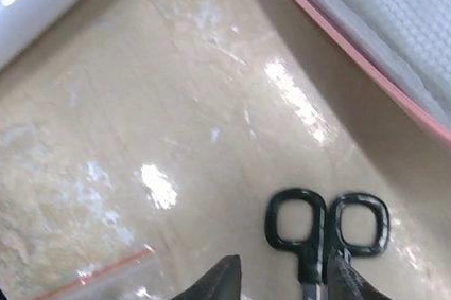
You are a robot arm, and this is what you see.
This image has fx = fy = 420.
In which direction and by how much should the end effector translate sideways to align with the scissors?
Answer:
The off-center distance of the scissors from the gripper centerline is 2.1 cm to the right.
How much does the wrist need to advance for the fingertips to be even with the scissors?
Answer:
Ignoring sideways offset, the scissors are ahead of the fingertips along the approach axis by 4.0 cm.
